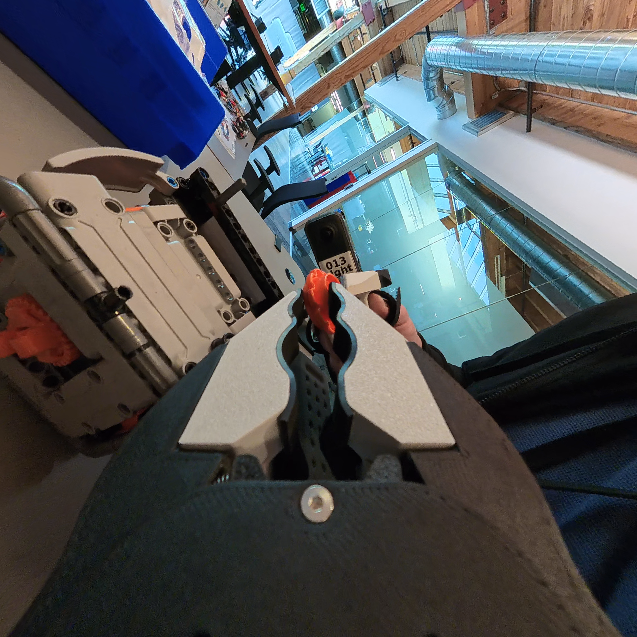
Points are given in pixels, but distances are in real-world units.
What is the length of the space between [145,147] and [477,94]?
4463mm

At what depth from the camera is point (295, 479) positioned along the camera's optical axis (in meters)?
0.271

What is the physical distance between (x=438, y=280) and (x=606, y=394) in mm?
3092

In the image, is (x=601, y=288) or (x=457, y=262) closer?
(x=601, y=288)

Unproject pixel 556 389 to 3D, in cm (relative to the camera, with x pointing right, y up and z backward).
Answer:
(23.6, -7.1, -26.5)

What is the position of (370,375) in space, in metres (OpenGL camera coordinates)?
(0.016, -0.017, -0.081)

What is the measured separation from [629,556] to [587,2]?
3984mm

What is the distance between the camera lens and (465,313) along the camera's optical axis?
2999 mm

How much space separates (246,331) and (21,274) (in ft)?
0.235

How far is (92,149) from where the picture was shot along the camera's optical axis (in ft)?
0.339

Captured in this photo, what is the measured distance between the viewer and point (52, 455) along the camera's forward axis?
5.03 inches

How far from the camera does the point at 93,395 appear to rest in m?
0.099

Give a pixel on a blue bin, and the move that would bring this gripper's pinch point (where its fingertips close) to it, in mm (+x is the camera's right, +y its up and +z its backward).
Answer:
[113, 69], offset (-161, 181, -58)

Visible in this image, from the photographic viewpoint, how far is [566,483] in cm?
21.4

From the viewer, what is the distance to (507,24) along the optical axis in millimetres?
2842

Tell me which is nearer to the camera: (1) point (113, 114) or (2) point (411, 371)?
(2) point (411, 371)

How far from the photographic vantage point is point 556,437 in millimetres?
245

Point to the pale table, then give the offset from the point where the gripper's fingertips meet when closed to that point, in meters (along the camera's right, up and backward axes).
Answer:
(34, 517), offset (-0.123, -0.101, 0.036)

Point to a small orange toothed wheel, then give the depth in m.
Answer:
[318, 305], 0.140 m

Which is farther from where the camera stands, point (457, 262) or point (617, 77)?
point (457, 262)
